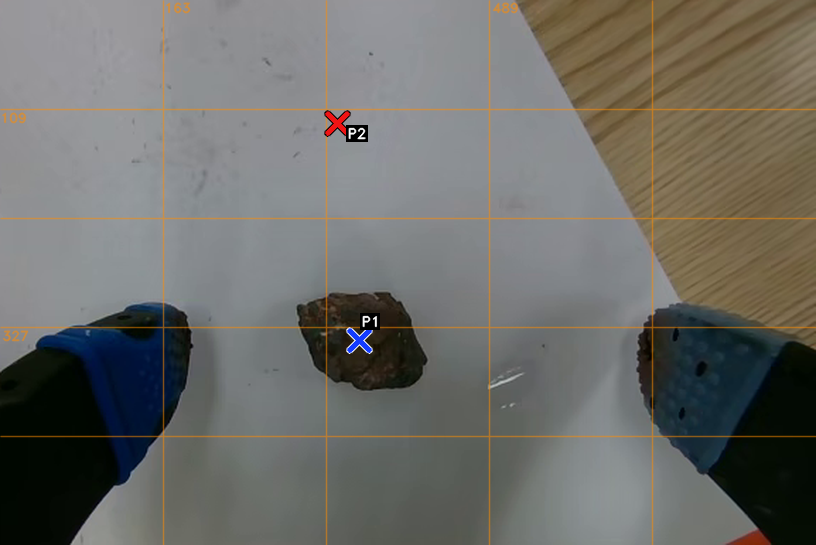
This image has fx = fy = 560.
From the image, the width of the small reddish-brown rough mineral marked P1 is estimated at 0.022 metres.
